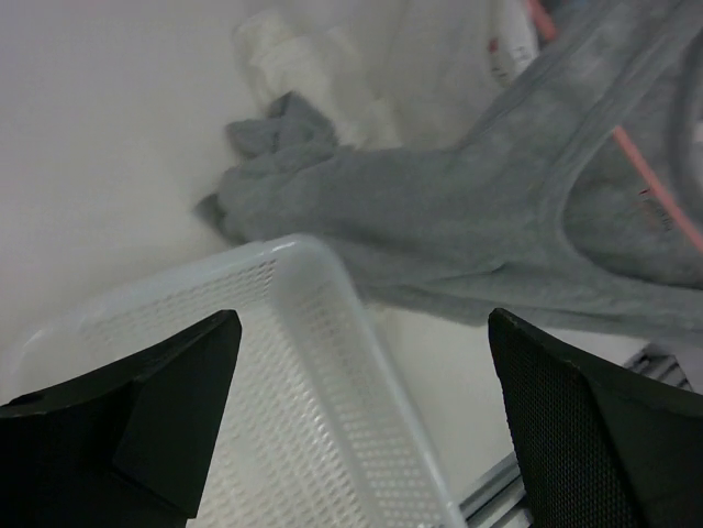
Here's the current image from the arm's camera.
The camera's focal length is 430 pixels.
The depth at point x=550, y=263 is 30.4cm.
The depth at point x=382, y=92 is 57.1cm.
The depth at point x=345, y=496 is 43.3cm.
The depth at point x=354, y=462 is 43.6cm.
The depth at point x=577, y=73 is 22.8cm.
